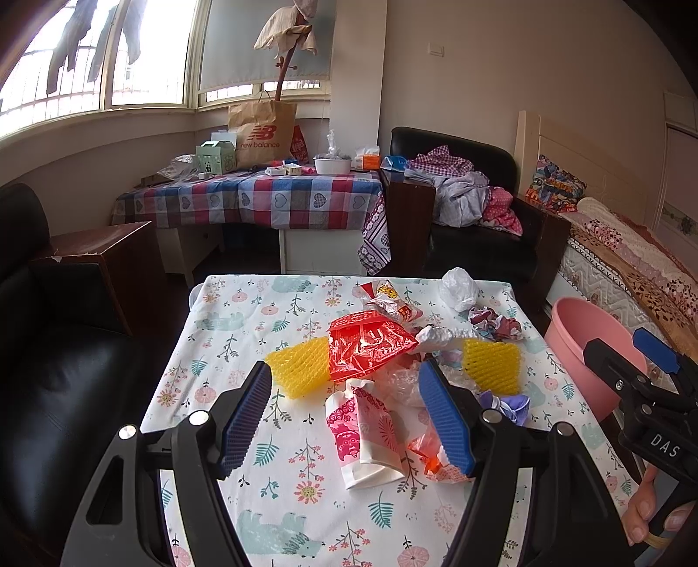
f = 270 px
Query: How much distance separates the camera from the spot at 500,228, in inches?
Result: Looks like 44.0 inches.
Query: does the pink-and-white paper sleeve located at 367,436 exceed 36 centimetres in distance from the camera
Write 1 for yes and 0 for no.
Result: 0
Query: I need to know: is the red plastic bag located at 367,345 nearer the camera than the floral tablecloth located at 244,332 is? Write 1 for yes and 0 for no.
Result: 1
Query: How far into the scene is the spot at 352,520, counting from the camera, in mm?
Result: 149 millimetres, roughly.
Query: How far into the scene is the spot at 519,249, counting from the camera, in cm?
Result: It's 102.4 centimetres away.
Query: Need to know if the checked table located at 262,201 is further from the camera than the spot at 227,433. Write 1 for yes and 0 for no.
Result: 1
